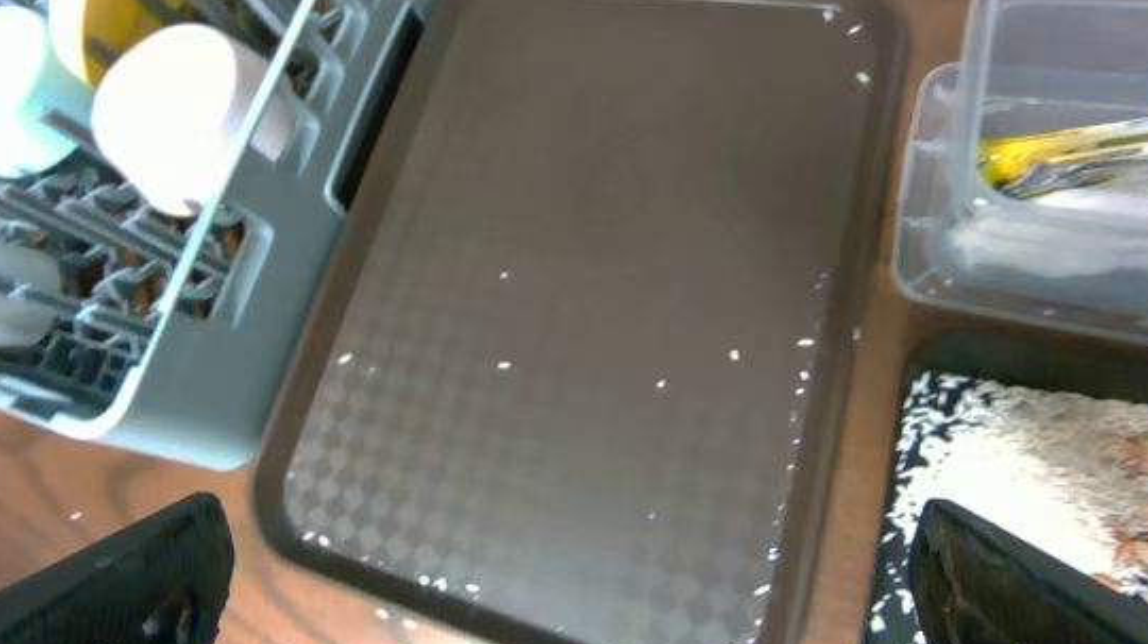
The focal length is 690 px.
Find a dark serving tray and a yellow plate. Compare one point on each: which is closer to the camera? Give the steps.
Dark serving tray: at (555, 424), depth ≈ 37.0 cm
Yellow plate: at (122, 22), depth ≈ 44.5 cm
Comparison: 37.0 < 44.5
Closer to the camera: dark serving tray
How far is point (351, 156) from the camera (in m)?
0.436
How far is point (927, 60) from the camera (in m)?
0.383
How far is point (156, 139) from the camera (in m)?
0.383
